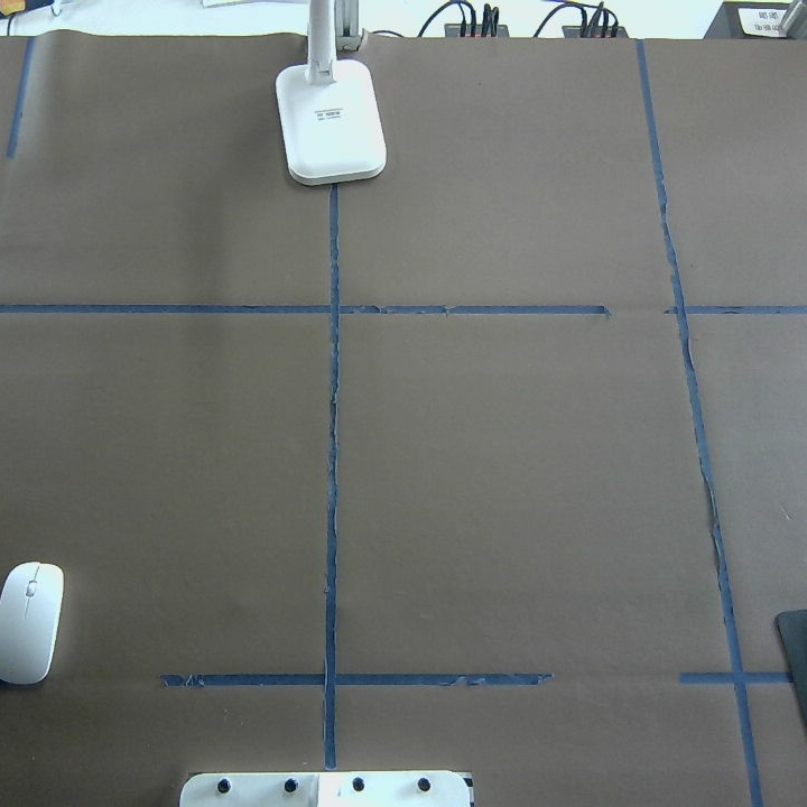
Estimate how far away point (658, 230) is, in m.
0.94
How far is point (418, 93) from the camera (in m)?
1.01
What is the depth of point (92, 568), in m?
0.79
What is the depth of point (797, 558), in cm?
80.1
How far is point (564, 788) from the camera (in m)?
0.73
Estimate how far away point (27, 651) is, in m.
0.74
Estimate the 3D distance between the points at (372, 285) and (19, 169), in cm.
46.7
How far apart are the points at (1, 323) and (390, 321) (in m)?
0.45
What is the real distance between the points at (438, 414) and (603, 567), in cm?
23.3
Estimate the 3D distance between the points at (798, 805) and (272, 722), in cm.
49.7
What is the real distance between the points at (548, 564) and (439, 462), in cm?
15.3
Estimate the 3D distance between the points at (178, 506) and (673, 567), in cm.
51.5
